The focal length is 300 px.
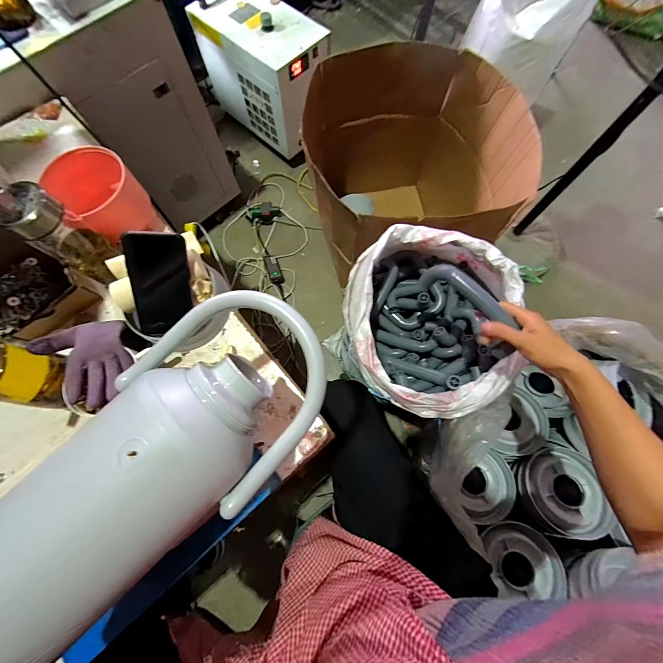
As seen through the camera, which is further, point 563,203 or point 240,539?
point 563,203

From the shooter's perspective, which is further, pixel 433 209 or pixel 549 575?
pixel 433 209

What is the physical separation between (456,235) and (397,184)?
91.2cm

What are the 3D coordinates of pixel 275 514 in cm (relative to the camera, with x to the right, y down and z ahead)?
(-19.5, 63.6, 104.1)

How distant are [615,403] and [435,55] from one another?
111.1 cm

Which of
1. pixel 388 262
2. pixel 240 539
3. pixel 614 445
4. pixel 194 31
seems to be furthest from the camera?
pixel 194 31

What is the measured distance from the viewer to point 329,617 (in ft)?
1.328

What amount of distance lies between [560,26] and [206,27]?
1.304 meters

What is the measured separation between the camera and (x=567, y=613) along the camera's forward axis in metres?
0.251

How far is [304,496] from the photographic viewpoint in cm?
105.4

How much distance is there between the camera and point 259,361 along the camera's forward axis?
520 millimetres

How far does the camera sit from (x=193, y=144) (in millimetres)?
1039

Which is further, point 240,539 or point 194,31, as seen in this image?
point 194,31

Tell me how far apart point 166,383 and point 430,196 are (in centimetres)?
135.3

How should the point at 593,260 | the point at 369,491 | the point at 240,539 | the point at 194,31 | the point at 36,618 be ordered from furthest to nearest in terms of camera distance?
1. the point at 593,260
2. the point at 194,31
3. the point at 240,539
4. the point at 369,491
5. the point at 36,618

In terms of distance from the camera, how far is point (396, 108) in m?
1.121

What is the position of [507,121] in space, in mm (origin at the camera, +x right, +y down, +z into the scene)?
(516, -617, 878)

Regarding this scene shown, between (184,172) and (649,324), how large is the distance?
2.042m

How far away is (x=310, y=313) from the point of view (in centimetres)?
126.4

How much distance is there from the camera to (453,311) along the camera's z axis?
2.280 ft

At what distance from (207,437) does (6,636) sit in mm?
216

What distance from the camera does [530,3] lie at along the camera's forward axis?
40.67 inches

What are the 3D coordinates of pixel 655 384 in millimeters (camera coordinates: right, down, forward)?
(705, 116, 651)
